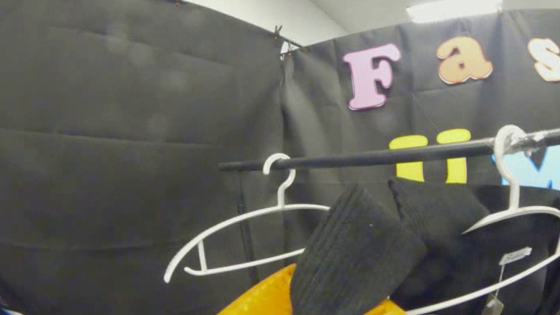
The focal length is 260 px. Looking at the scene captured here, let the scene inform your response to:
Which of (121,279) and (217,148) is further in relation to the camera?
(217,148)

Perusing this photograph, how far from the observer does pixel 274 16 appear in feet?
6.593

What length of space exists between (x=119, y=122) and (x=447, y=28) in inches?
56.37

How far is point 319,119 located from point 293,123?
14.8 cm

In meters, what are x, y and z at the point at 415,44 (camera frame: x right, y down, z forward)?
(0.630, -0.593, 0.975)

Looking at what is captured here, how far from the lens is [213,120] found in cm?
103.7

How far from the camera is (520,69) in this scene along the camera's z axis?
0.616 metres

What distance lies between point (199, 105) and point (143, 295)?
85.3 centimetres

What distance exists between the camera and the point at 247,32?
1.316 metres

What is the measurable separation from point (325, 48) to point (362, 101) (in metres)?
0.433

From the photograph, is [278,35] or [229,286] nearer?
[229,286]

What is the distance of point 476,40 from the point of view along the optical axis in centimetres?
76.7

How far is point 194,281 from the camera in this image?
79.8 centimetres

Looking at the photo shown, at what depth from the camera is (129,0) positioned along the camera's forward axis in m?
0.817

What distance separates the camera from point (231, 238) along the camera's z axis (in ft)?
3.100

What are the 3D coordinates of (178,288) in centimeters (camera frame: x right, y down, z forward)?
(-36.6, 52.7, 74.9)

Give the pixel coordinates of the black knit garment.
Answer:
[355,250]

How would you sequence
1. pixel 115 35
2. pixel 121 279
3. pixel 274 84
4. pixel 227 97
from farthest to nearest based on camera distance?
pixel 274 84
pixel 227 97
pixel 115 35
pixel 121 279
